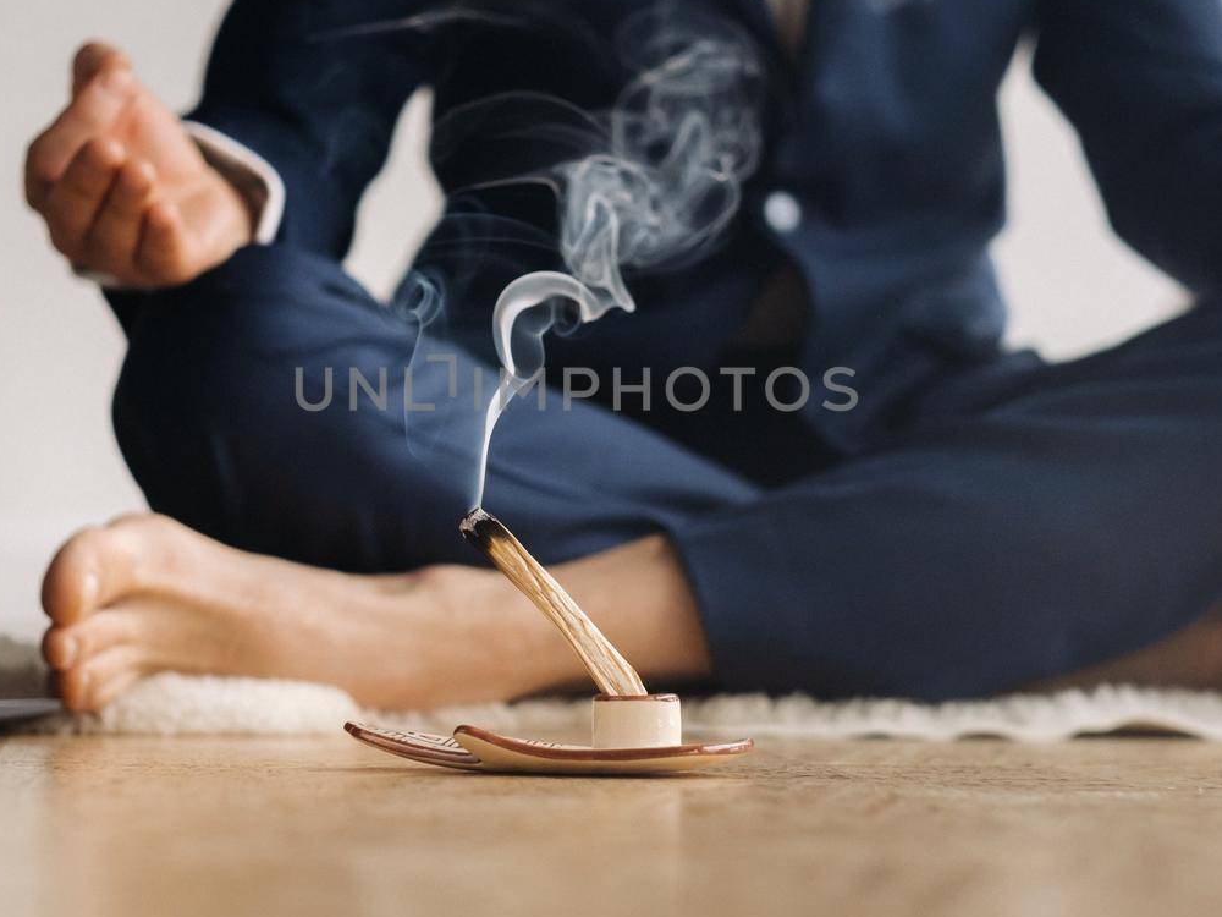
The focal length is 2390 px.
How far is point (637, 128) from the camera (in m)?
1.420
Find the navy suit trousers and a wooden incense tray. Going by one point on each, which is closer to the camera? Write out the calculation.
Navy suit trousers: at (797, 517), depth ≈ 124.3 cm
Wooden incense tray: at (543, 754), depth ≈ 87.0 cm
Depths: 87.0 < 124.3
Closer to the camera: wooden incense tray
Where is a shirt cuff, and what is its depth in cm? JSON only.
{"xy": [245, 175], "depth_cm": 130.0}
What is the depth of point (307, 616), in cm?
115.5
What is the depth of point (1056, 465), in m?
1.261
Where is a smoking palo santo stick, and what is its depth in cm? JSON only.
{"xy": [552, 604], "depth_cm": 88.0}
